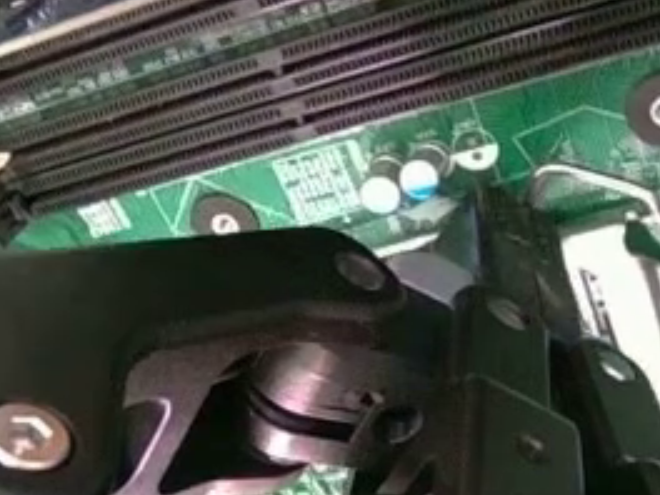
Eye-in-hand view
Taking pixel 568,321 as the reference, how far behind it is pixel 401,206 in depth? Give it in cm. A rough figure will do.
Pixel 401,206 sits 4 cm further back.
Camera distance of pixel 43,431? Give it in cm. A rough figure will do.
Roughly 8 cm from the viewpoint.
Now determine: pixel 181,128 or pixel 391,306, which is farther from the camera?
Pixel 181,128 is the farther one.
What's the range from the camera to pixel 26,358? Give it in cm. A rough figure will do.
Its depth is about 8 cm.
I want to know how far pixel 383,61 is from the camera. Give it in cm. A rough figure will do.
15 cm.
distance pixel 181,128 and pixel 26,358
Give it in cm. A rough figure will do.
I'd say 8 cm.
